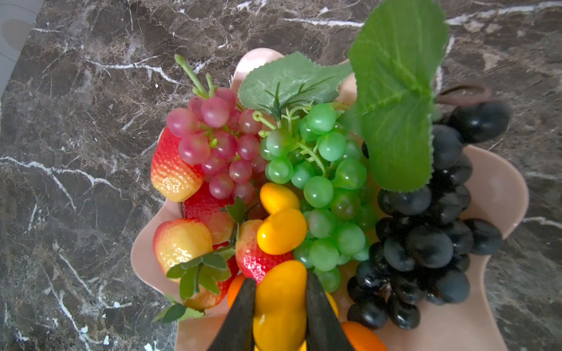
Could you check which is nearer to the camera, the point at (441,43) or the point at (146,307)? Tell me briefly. Looks like the point at (441,43).
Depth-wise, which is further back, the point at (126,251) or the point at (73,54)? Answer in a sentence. The point at (73,54) is the farther one.
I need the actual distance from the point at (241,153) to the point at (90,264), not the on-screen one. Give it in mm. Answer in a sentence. They're about 279 millimetres apart.
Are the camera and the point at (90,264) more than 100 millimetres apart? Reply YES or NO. YES
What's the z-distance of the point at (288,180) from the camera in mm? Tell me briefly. Around 144 millimetres.
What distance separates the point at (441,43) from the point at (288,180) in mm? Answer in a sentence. I'd say 103 millimetres.
